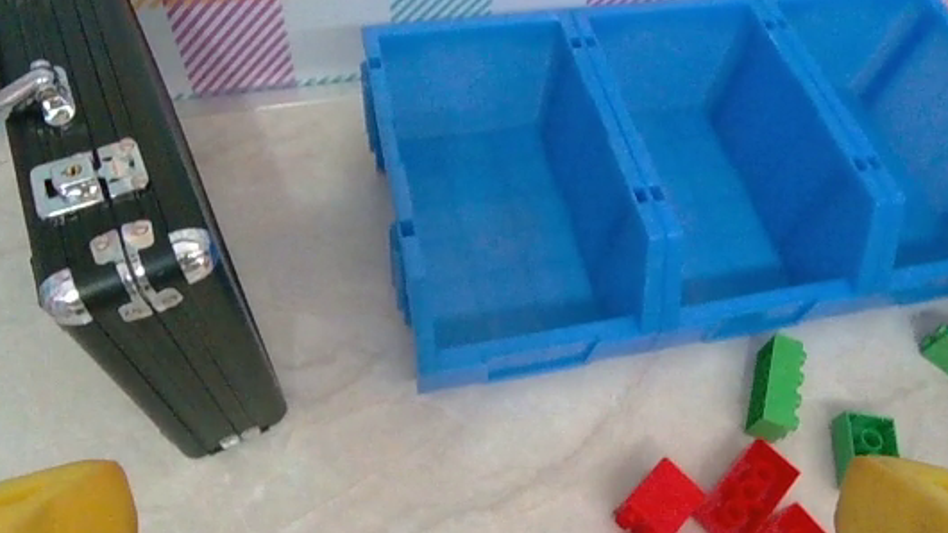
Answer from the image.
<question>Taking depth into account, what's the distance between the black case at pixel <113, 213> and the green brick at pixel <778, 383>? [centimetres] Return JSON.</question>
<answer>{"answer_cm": 39.4}</answer>
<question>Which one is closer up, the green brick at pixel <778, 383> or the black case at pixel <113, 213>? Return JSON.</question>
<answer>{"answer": "black case"}</answer>
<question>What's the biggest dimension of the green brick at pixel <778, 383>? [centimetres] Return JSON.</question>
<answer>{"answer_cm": 7.1}</answer>
